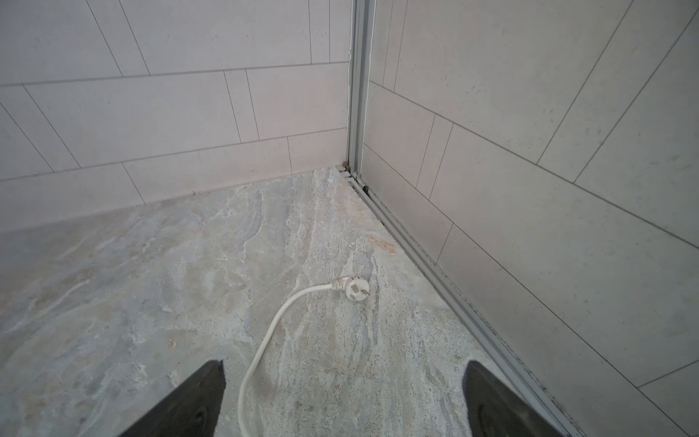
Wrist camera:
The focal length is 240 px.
Along the approach direction, how far must the gripper still advance to reach the plug, in mm? No need to be exact. Answer: 199 mm
Find the left/right offset of the plug relative to the tips of the gripper. (Unit: mm) No need to be exact. Answer: right by 31 mm
